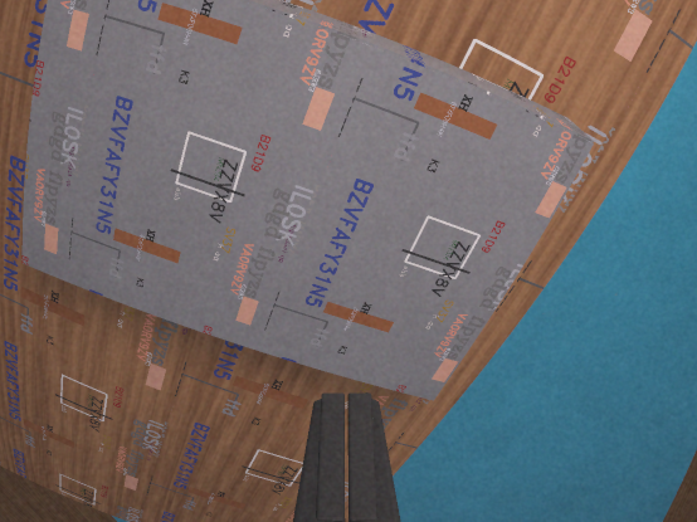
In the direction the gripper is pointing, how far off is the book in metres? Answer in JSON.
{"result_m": 0.118}
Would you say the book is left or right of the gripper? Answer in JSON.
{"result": "left"}
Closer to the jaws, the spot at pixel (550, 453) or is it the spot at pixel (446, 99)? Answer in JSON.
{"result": "spot at pixel (446, 99)"}
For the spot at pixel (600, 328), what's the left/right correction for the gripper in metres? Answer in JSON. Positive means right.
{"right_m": 0.162}
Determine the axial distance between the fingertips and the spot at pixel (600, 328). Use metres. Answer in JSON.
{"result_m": 0.148}
